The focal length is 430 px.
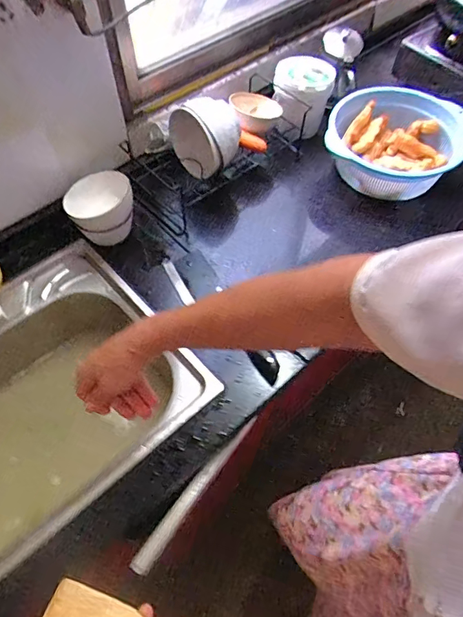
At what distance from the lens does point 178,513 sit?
65.3 centimetres

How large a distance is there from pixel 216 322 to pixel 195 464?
331 millimetres

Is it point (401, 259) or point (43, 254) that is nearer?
point (401, 259)

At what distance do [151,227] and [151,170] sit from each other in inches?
4.50

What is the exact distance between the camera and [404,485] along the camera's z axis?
0.59m

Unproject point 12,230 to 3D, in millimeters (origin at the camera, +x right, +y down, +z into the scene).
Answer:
(-379, -135, 749)

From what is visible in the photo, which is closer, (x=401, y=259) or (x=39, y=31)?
(x=401, y=259)

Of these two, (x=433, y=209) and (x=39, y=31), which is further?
(x=433, y=209)

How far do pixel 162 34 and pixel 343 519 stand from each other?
1.19 metres

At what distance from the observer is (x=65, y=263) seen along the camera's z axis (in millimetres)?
800

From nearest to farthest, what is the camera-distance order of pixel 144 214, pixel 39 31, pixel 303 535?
pixel 39 31 < pixel 303 535 < pixel 144 214

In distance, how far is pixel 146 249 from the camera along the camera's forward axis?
81.4 cm

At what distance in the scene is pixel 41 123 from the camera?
2.252 feet

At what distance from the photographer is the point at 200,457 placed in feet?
2.17

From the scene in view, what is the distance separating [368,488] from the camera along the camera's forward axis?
2.116 feet

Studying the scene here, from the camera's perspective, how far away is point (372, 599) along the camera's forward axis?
0.60m

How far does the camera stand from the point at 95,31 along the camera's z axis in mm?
629

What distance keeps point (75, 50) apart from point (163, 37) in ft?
2.02

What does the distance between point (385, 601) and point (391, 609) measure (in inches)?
0.92

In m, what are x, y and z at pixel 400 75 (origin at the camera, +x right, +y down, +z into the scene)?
(0.413, -0.571, 1.064)

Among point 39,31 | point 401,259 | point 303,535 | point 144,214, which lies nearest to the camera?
point 401,259

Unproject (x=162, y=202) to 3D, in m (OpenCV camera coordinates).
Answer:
(-0.135, -0.207, 0.845)

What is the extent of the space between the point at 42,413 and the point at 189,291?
35.4 centimetres
